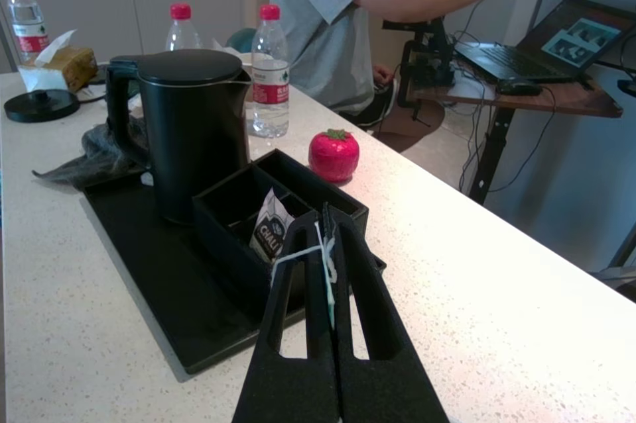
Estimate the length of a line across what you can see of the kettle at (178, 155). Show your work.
Physical size ≈ 20.7 cm
Edge pixels: (178, 50), (178, 222)
Size in the image = 222 - 50 = 172 px
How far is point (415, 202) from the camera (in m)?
0.60
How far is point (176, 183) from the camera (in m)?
0.51
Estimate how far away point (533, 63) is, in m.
1.23
